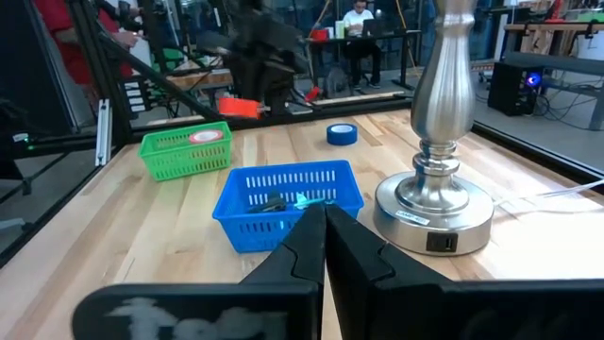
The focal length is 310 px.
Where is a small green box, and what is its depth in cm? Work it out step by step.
Pixel: (176, 159)
Edges: (142, 159), (231, 144)
Span in the image = √((231 − 142)² + (159 − 144)²) = 90 px
Physical span ≈ 14.2 cm
Depth = focal length × physical span ÷ span in the image = 310 × 14.2 ÷ 90 = 48.9 cm
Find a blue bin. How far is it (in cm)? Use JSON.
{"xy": [322, 179], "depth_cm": 40.7}
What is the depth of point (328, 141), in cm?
61.7
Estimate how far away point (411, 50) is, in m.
4.313
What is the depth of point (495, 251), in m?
0.310
